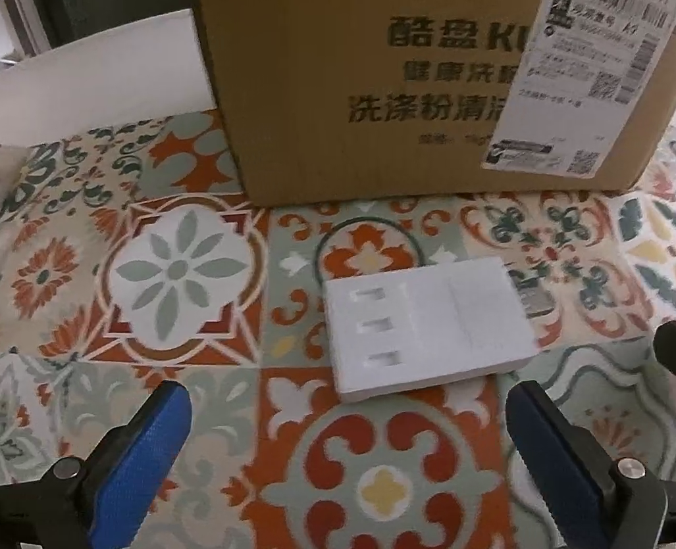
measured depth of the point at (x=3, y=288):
18.7 cm
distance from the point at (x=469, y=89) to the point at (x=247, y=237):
12.4 cm
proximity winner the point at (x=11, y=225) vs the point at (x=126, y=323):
The point at (x=126, y=323)
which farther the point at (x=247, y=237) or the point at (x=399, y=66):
The point at (x=247, y=237)
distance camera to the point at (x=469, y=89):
14.8 cm
